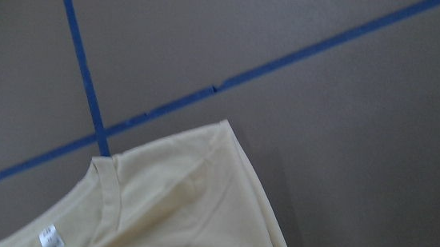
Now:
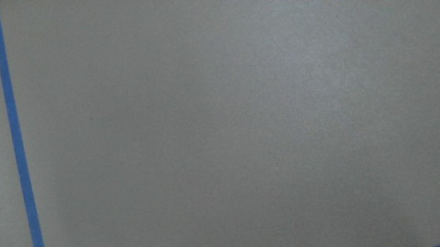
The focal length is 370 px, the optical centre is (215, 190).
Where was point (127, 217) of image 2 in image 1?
[149, 28]
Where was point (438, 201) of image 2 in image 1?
out of view
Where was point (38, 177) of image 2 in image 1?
[79, 9]
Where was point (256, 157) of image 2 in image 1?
out of view
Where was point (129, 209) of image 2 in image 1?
[150, 23]
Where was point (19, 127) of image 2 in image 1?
out of view
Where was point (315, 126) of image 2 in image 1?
out of view
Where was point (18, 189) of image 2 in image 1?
[63, 19]
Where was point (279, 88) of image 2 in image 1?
out of view
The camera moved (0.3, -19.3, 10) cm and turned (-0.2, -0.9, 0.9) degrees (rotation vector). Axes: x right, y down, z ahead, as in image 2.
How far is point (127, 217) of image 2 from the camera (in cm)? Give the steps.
In image 1: (149, 28)
Lens distortion: small
With the camera's turn undone = (149, 28) rotated by (0.2, 0.9, -0.9) degrees = (152, 28)
Parallax in y = 28 - 217 = -189 px
Pixels from centre = 28 - 190 = -162 px
Depth = (focal length · move down - pixels from centre · move ahead) / parallax = (370 · (-19.3) - (-162) · 10) / (-189) = (-7141 - (-1620)) / (-189) = -5521 / (-189) = 29.2 cm
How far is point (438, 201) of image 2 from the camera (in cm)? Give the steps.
In image 1: out of view, so can't triangulate
Estimated depth ≈ 24.0 cm
